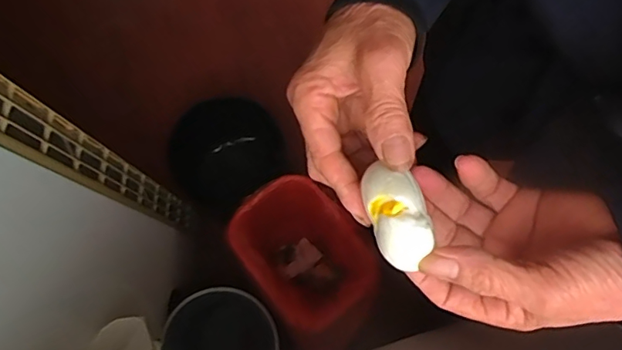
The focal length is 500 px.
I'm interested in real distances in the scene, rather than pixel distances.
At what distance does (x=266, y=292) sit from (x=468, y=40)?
1.945 ft

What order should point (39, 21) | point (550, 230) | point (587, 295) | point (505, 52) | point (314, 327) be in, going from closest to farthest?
point (587, 295)
point (550, 230)
point (505, 52)
point (314, 327)
point (39, 21)

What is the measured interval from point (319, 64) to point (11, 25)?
1576 mm

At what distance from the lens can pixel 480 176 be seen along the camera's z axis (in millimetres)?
278

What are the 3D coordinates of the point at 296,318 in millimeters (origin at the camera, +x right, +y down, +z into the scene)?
(-25, 252, 878)

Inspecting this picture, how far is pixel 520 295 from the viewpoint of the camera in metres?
0.235

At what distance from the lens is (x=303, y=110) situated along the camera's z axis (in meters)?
0.278

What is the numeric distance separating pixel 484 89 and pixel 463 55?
0.128 ft

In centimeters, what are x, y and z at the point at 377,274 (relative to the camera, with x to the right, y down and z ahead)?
(12.0, 17.9, 89.4)

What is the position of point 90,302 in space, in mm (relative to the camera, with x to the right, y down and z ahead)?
(-406, 235, 918)

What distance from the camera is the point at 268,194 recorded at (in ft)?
3.086

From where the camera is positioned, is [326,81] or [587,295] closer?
[587,295]

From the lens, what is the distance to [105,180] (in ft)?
2.114

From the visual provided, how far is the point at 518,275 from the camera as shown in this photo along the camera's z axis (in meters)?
0.236

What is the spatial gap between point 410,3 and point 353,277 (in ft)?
2.385

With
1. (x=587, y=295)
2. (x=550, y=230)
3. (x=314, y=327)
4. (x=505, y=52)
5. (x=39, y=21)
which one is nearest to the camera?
(x=587, y=295)

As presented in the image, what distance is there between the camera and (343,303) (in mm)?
889

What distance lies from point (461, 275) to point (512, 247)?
60 mm

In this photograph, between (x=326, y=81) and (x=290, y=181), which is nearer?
(x=326, y=81)

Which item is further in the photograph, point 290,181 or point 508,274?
point 290,181

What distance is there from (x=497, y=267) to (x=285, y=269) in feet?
2.973

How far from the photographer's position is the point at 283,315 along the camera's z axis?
88.1cm

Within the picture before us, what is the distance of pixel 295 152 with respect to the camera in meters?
1.299
